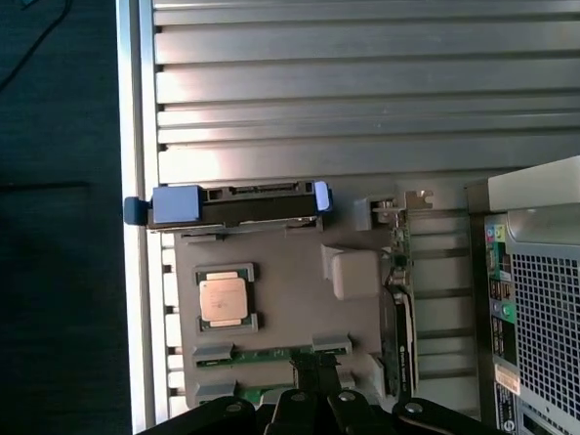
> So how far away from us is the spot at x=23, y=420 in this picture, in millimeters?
~1201 mm.
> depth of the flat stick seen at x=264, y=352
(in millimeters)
~357 mm.
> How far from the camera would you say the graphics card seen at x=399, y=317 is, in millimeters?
~297 mm.
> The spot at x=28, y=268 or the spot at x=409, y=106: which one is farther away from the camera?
The spot at x=28, y=268.
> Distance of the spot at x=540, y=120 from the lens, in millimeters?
~390 mm.
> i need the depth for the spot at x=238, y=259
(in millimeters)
~371 mm.
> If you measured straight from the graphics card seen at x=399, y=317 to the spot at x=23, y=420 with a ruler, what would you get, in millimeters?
~1403 mm.
